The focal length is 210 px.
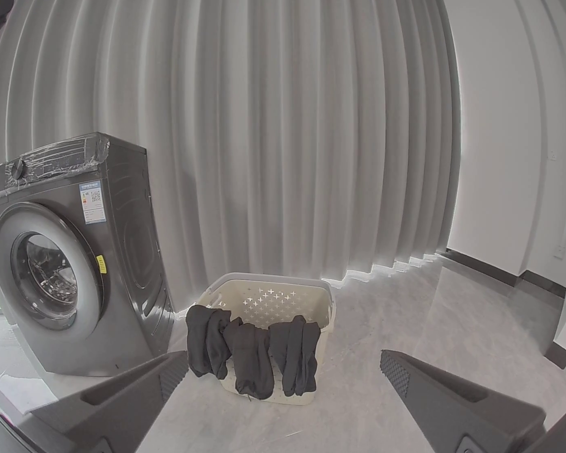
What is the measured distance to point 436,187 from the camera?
142.7 cm

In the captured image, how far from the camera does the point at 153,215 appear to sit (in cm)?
85.9

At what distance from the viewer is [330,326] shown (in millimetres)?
449

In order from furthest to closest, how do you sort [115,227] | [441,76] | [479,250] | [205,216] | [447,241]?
[447,241] → [479,250] → [441,76] → [205,216] → [115,227]

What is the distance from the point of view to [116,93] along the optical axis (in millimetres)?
720

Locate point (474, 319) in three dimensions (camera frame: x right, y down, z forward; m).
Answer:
(1.050, 0.479, 0.829)

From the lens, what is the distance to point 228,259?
1117mm

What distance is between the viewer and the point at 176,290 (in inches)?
38.20

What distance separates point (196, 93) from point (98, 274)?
795 millimetres

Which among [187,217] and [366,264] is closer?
[187,217]

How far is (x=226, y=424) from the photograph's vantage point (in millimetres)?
460

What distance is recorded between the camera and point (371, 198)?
1.266m

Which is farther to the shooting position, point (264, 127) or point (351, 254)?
point (351, 254)

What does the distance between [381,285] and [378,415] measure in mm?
899

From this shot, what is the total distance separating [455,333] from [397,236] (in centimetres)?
76.2

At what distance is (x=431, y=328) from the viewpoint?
823mm

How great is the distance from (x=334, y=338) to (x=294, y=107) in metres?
1.111

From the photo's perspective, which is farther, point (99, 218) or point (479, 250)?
point (479, 250)

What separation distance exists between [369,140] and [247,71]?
2.581 ft

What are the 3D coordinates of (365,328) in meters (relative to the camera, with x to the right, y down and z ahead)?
(0.392, 0.476, 0.882)

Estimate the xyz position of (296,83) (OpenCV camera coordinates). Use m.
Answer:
(0.064, -0.725, 0.963)

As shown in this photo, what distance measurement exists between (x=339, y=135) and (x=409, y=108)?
63.2 centimetres

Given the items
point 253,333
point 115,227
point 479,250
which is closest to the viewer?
point 253,333
